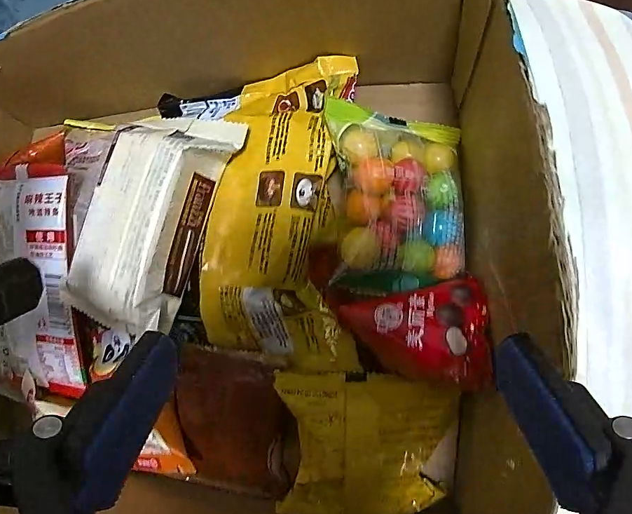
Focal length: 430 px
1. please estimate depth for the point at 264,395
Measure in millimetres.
Approx. 213 millimetres
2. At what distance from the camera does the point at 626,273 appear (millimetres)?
Approx. 201 millimetres
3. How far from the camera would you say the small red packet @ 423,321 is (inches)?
Approx. 7.1 inches
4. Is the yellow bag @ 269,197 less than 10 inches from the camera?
Yep
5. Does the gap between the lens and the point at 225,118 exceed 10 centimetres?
Yep
